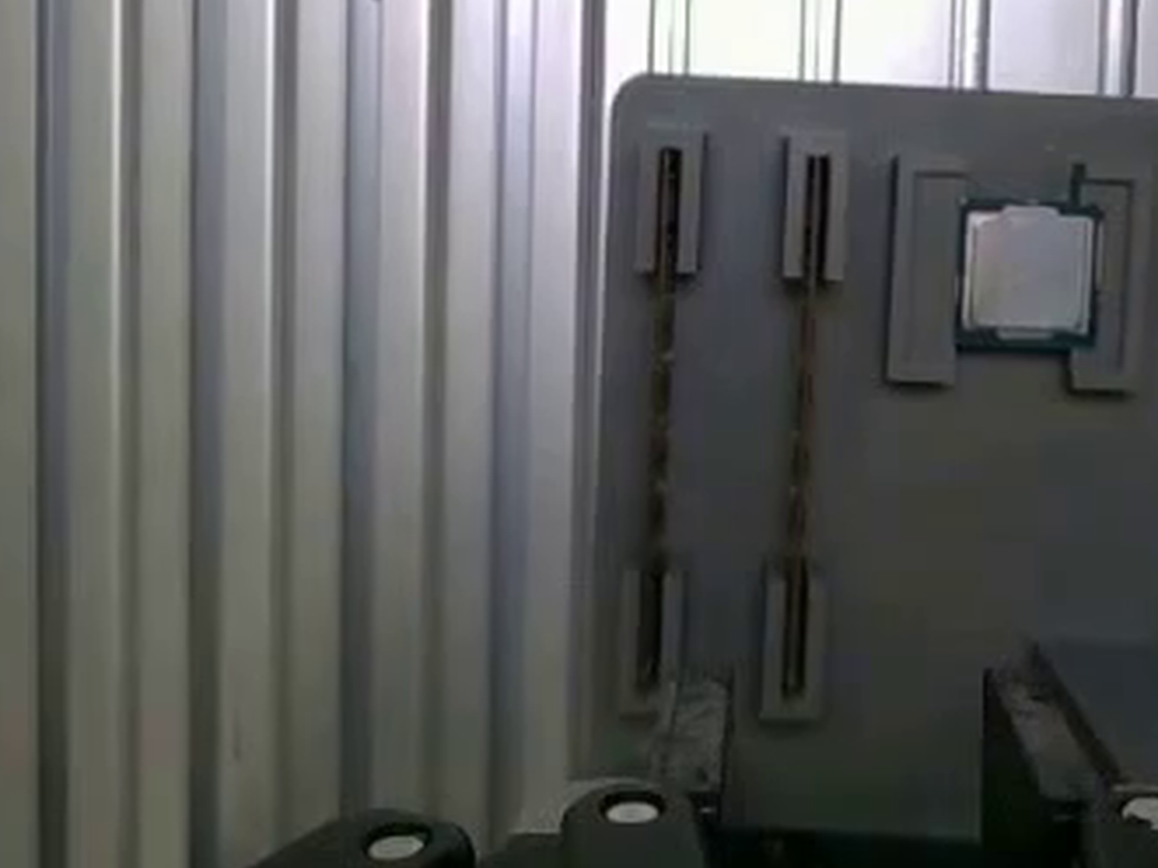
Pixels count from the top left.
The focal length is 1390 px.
Question: I'd like to know the width of the square processor at pixel (1026, 253).
Answer: ~3 cm

Question: What's the camera depth reading for the square processor at pixel (1026, 253)?
Answer: ~35 cm

